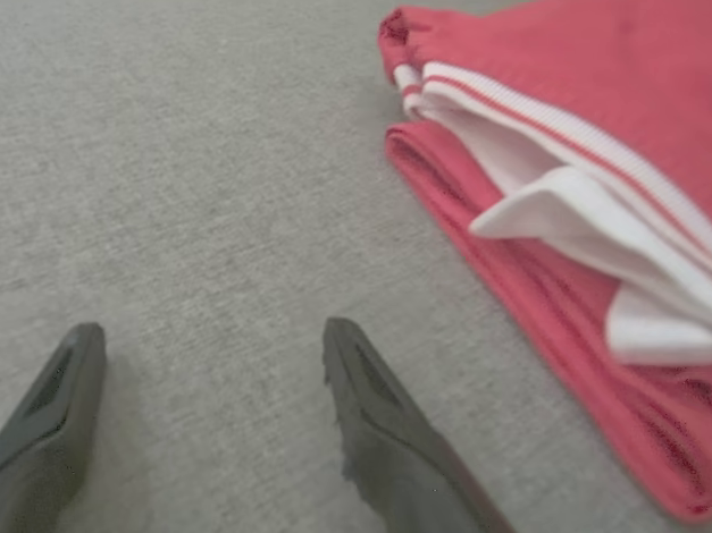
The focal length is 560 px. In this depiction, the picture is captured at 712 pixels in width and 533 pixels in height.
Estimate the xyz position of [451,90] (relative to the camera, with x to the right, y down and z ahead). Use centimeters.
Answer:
(2.3, -4.5, 15.3)

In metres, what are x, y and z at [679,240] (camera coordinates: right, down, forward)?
(0.063, -0.005, 0.128)

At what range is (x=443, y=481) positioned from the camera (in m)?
0.075

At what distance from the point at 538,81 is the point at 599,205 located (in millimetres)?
43

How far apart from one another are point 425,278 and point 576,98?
57 millimetres

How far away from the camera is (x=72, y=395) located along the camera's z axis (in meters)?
0.075

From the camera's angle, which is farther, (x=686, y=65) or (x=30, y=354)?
(x=686, y=65)

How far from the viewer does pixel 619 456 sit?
4.89 inches

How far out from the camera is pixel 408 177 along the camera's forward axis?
0.165m

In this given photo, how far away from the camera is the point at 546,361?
0.135 meters

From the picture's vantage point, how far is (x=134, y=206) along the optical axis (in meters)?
0.129

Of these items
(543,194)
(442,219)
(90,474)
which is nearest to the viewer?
(90,474)

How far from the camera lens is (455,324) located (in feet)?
0.440

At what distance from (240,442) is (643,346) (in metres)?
0.083

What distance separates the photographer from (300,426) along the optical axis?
0.103 m

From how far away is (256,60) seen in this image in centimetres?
19.9

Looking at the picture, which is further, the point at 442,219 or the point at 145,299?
the point at 442,219

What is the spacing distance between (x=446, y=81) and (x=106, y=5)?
153mm

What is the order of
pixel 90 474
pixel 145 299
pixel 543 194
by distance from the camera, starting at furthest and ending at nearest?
1. pixel 543 194
2. pixel 145 299
3. pixel 90 474

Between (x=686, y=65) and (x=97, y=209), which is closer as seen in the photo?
(x=97, y=209)

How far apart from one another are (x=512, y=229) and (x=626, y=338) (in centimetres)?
3.2

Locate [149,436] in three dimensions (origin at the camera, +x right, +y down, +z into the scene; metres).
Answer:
(-0.036, 0.030, 0.091)

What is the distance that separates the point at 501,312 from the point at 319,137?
0.073m
